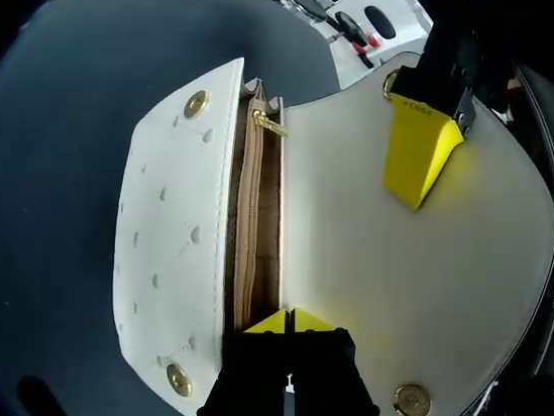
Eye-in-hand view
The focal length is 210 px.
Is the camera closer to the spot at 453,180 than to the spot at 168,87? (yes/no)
Yes

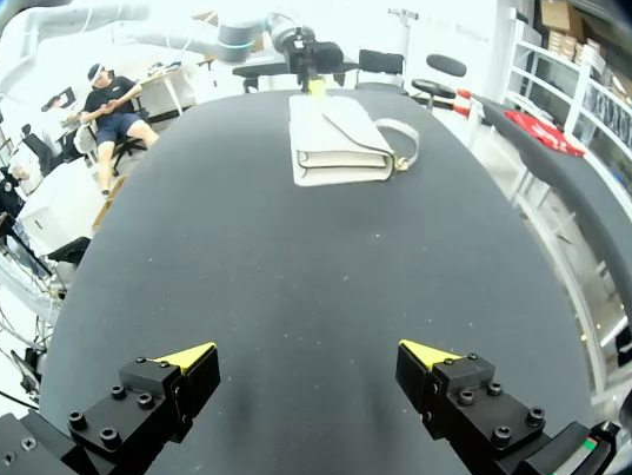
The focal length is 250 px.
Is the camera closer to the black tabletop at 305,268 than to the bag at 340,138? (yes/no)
Yes

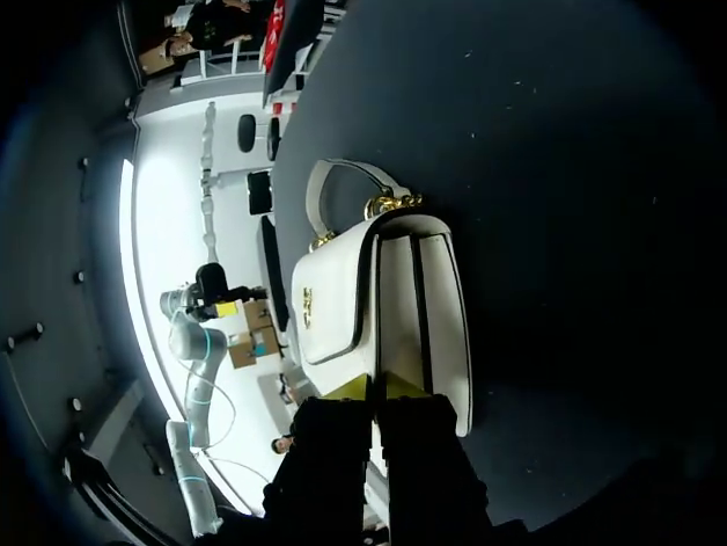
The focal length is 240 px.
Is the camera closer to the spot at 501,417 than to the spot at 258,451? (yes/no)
Yes

